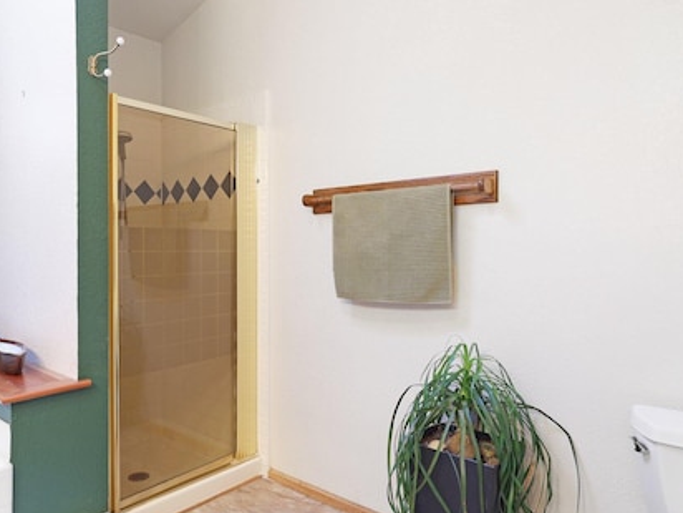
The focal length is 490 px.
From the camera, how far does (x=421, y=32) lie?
1.90m

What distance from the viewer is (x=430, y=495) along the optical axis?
157 cm

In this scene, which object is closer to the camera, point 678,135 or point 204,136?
point 678,135

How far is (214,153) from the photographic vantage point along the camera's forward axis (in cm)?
228

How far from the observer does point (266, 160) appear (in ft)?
7.85

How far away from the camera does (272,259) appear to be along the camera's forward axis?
7.86ft

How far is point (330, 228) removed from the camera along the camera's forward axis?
2.17 meters

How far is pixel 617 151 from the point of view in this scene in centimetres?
155

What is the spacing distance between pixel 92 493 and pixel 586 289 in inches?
70.4

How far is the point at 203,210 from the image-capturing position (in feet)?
7.37

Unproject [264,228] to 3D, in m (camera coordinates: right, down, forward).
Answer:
(-0.39, -0.14, 2.41)

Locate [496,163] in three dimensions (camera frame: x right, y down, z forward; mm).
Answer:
(514, -314, 1749)

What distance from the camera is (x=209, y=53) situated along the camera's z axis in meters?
2.63

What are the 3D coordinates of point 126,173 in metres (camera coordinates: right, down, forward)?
(-0.86, -0.33, 1.86)

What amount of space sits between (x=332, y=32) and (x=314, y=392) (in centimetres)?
160

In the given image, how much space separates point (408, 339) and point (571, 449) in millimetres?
625

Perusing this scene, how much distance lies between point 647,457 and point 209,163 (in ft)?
6.30

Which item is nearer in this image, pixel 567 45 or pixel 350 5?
pixel 567 45

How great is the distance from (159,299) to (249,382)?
68 centimetres

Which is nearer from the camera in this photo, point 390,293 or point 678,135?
point 678,135

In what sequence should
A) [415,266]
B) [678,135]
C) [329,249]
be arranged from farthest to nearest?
[329,249] → [415,266] → [678,135]

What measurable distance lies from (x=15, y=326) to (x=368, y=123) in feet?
5.63

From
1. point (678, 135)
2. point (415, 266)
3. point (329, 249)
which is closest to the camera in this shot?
point (678, 135)
